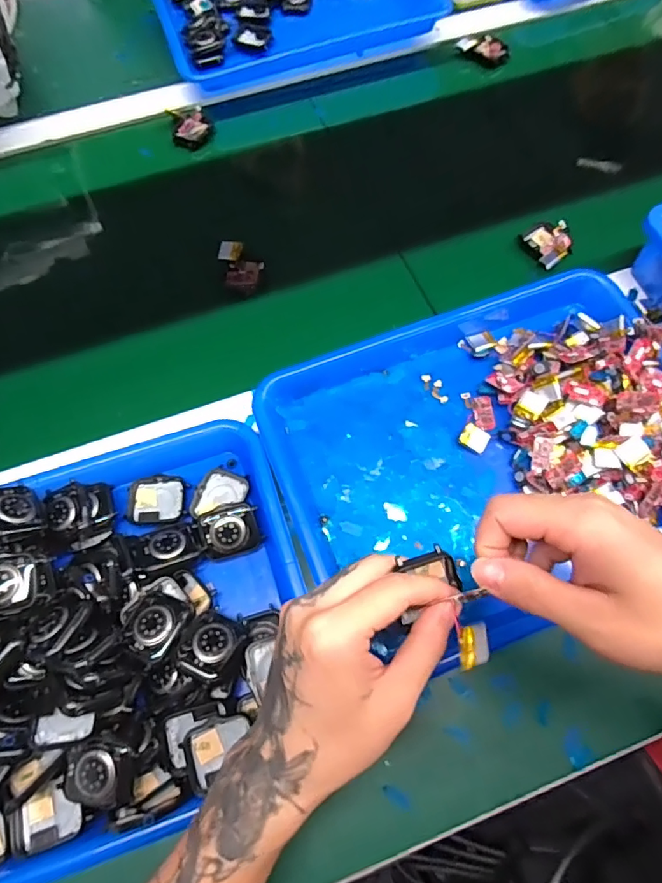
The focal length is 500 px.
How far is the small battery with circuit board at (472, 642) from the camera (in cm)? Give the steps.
Edges: (458, 621), (464, 671)
Actual size ~ 2.5 cm
Apparent size = sqrt((464 - 458)**2 + (671 - 621)**2) = 50 px
Distance = focal length * actual size / apparent size = 500 * 2.5 / 50 = 25.0 cm
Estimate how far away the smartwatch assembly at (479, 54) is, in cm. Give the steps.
Edges: (460, 40), (506, 62)
Actual size ~ 6.4 cm
Apparent size = sqrt((506 - 460)**2 + (62 - 40)**2) = 51 px
Distance = focal length * actual size / apparent size = 500 * 6.4 / 51 = 62.7 cm
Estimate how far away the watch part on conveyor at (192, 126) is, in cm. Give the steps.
Edges: (171, 129), (214, 129)
Actual size ~ 4.8 cm
Apparent size = 214 - 171 = 43 px
Distance = focal length * actual size / apparent size = 500 * 4.8 / 43 = 55.8 cm
